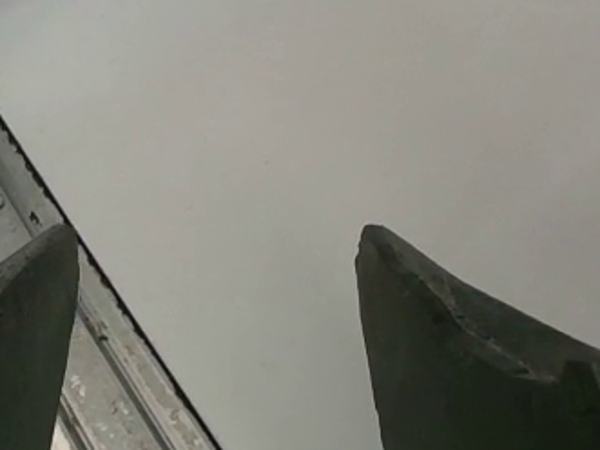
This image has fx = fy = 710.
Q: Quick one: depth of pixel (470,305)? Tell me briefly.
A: Somewhere near 0.104 m.
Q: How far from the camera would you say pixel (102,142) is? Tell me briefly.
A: I'd say 0.385 m.
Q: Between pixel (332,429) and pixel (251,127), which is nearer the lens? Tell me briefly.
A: It looks like pixel (332,429) is nearer.
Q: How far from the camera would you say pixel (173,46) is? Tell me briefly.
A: About 0.414 m.
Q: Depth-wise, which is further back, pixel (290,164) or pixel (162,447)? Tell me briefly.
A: Pixel (290,164) is farther.
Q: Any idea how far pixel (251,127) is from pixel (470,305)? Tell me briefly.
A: 0.289 m
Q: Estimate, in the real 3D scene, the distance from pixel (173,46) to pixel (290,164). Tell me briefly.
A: Just about 0.113 m.
